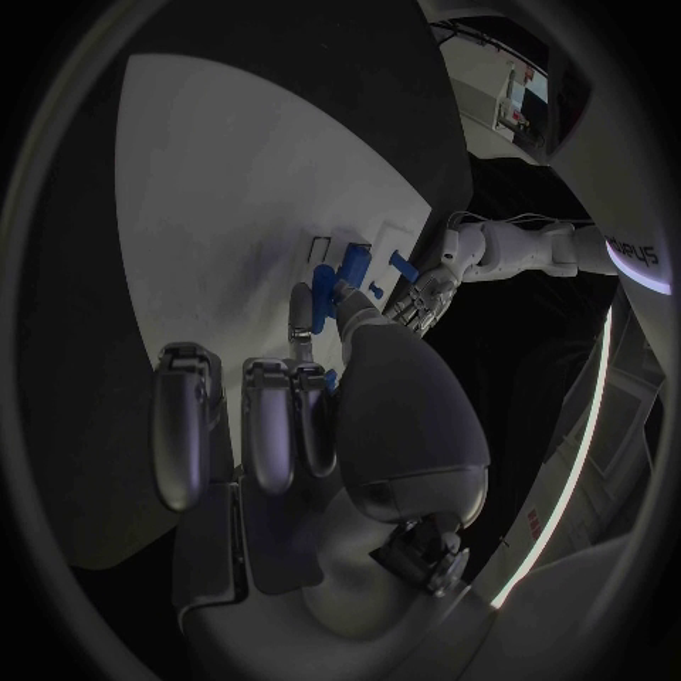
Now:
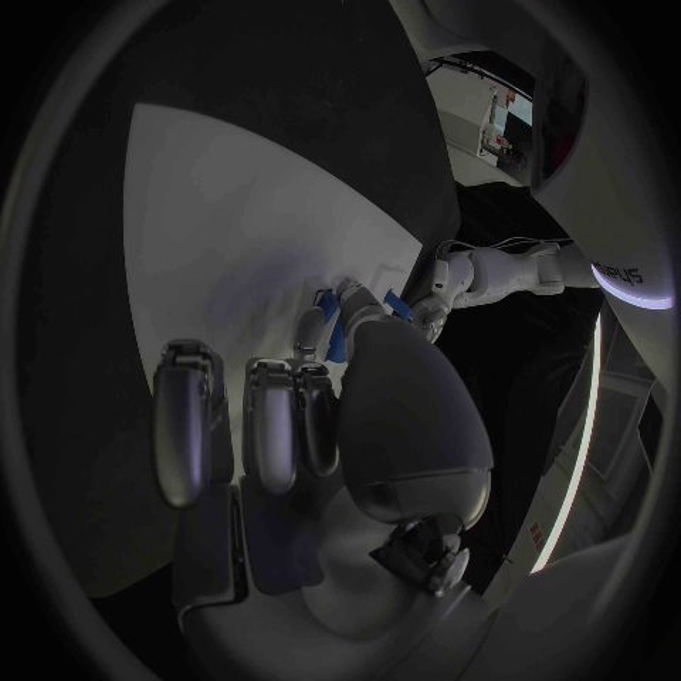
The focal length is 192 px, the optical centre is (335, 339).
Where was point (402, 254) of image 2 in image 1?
[410, 214]
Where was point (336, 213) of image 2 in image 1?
[340, 162]
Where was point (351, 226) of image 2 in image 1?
[355, 177]
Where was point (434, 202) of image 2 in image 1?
[445, 165]
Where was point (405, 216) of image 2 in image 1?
[413, 175]
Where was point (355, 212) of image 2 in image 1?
[360, 163]
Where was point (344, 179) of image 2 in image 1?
[347, 128]
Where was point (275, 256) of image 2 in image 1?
[276, 201]
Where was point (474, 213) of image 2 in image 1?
[488, 187]
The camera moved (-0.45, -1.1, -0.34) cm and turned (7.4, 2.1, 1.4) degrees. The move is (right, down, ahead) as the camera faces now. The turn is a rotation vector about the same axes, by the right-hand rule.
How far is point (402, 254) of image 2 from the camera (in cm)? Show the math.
Same point in image 1: (410, 214)
Lens distortion: too large to triangulate
Depth by eye ≈ 26.7 cm
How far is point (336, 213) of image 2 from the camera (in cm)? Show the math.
Same point in image 1: (340, 162)
Lens distortion: too large to triangulate
Depth by eye ≈ 13.3 cm
